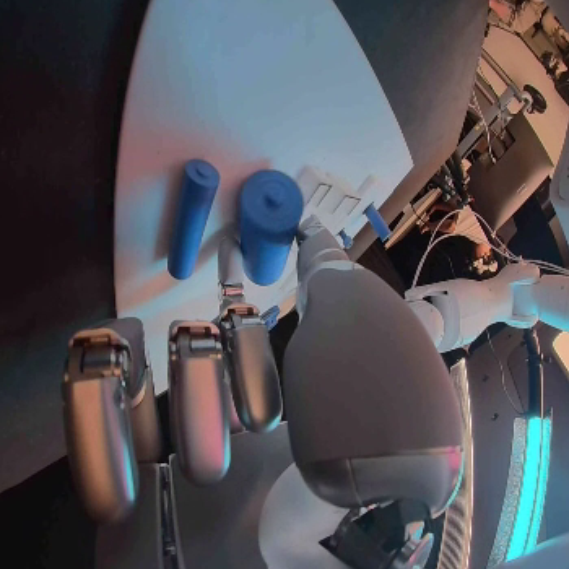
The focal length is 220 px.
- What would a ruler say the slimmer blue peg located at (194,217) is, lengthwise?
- It comes to about 4.8 cm.
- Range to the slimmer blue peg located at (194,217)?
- The camera is 7.9 cm from the slimmer blue peg located at (194,217).
